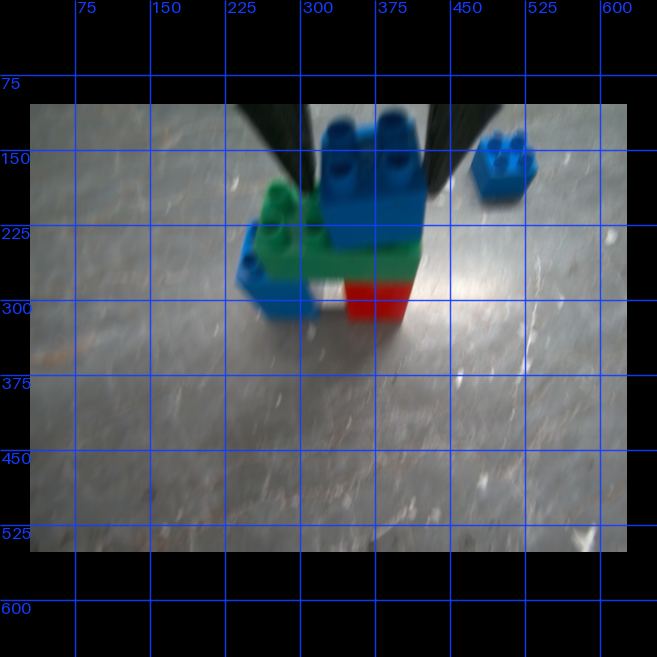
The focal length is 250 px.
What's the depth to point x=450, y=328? 13.6 centimeters.
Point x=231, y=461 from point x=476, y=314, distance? 14.9 centimeters.
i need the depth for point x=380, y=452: 12.0 centimeters.
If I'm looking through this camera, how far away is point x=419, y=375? 12.9 centimeters.
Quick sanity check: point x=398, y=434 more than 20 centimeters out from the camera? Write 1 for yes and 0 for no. 0
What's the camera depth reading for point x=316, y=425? 12.9 centimeters.
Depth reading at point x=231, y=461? 12.9 centimeters.
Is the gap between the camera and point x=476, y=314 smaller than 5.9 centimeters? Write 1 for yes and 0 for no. 0
